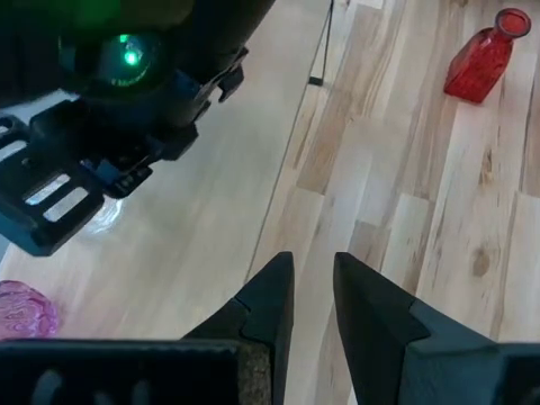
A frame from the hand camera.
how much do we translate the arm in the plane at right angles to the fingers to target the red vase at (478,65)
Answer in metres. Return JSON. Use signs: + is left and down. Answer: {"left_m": -0.219, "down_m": -0.065}
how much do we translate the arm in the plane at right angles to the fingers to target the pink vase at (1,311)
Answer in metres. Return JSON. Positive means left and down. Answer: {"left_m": 0.195, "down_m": 0.089}
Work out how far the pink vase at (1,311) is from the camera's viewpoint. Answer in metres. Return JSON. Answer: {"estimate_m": 0.234}
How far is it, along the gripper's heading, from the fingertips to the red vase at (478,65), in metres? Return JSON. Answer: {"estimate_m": 0.365}
